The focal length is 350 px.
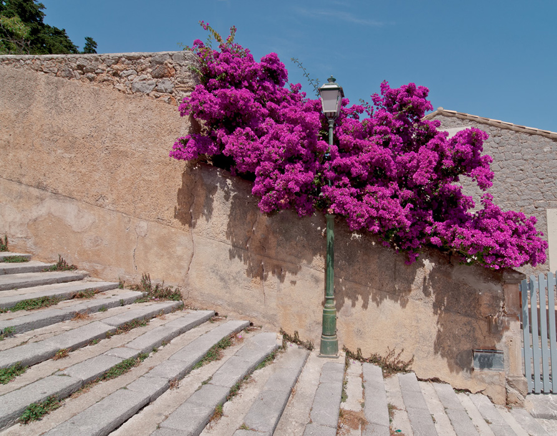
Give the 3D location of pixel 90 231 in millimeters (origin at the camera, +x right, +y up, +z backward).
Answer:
(-3060, -219, -5688)

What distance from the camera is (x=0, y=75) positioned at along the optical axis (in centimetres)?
604

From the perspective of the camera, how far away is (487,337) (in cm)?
484

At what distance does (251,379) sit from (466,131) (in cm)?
422

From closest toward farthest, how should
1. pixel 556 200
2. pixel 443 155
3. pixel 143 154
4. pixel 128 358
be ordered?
1. pixel 128 358
2. pixel 443 155
3. pixel 143 154
4. pixel 556 200

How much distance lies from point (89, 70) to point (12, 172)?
215 centimetres

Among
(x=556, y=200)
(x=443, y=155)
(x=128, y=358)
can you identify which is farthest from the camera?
(x=556, y=200)

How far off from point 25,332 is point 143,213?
2.45m

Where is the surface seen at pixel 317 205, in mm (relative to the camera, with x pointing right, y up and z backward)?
(579, 188, -5141)

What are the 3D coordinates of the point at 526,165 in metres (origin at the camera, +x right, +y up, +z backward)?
(6.68, 1.42, -9.38)

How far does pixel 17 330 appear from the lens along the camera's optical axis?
3471mm

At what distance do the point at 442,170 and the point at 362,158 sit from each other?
3.74 ft

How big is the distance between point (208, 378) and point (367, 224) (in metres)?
2.74

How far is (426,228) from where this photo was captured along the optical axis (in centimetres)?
482

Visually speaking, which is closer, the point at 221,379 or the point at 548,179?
the point at 221,379

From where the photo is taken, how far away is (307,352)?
4.82 meters

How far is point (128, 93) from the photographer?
5.87 meters

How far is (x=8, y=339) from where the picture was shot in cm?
334

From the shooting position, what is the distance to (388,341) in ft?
16.4

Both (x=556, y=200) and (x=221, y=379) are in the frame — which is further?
(x=556, y=200)

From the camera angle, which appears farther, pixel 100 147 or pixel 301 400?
pixel 100 147

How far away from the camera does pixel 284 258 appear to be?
5.26 metres

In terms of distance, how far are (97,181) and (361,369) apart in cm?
498
